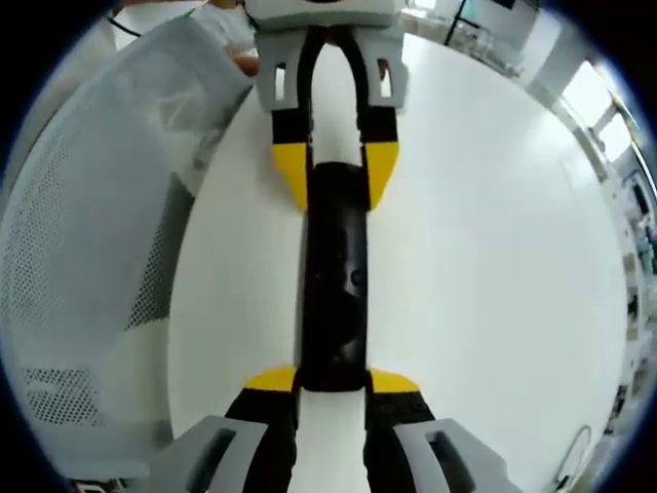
If I'm looking through this camera, how far away is point (351, 291)? Roughly is fine. Reply in plain English.
Answer: 5 inches or so.
For point (498, 196) and point (446, 396), whose distance to the camera is larger? Reply in plain English.
Answer: It's point (498, 196).
point (453, 223) further than 4.6 inches from cam
Answer: yes
How far does the camera sit from point (274, 90)? Roughly is fine. Reply in plain English.
Answer: Looks like 4 inches.
